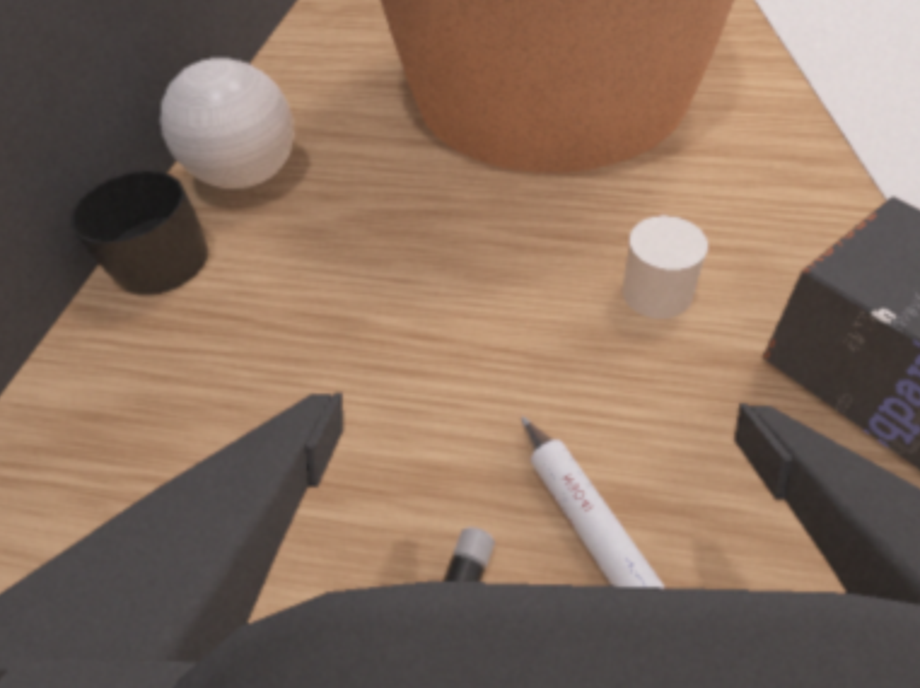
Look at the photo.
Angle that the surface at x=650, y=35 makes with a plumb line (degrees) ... 6
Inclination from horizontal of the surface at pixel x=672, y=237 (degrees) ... 0
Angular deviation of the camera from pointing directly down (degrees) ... 38
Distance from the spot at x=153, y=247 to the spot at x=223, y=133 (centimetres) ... 5.2
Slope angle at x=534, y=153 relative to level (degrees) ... 77
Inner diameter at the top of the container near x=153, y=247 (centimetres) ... 3.8
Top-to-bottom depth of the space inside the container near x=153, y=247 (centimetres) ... 2.2
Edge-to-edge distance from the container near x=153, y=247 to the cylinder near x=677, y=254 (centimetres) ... 16.0
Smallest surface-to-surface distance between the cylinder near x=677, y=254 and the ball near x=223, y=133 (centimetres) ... 14.6
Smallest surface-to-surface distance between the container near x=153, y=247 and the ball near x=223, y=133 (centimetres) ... 1.2
